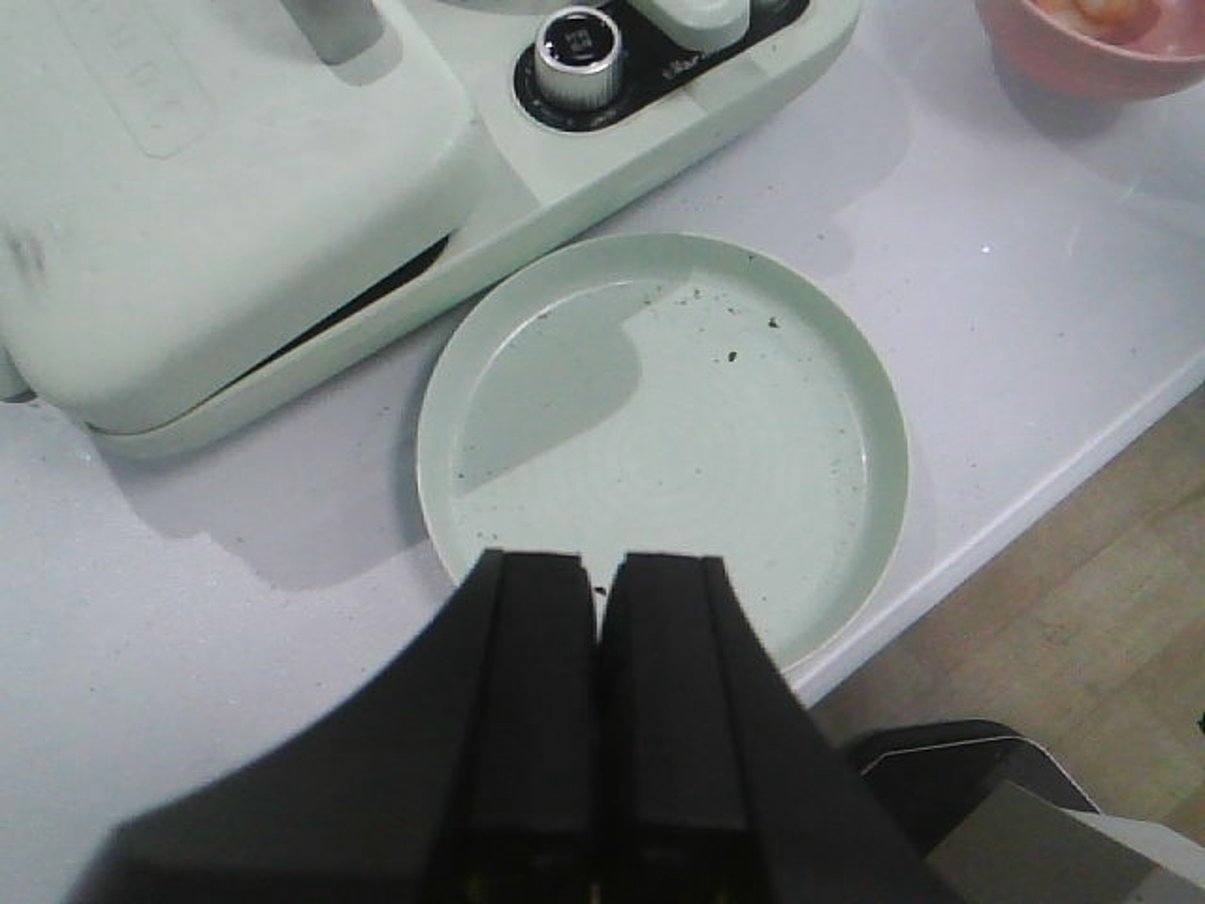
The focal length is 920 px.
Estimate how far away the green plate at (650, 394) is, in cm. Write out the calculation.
Real size: about 18.3 cm
Edges: (436, 370), (906, 494)
Size in the image = sqrt((906 - 436)^2 + (494 - 370)^2) = 486 px
Depth = focal length * real size / size in the image = 920 * 18.3 / 486 = 34.6 cm
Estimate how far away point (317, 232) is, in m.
0.283
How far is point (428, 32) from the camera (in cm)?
36.9
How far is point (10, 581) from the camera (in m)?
0.344
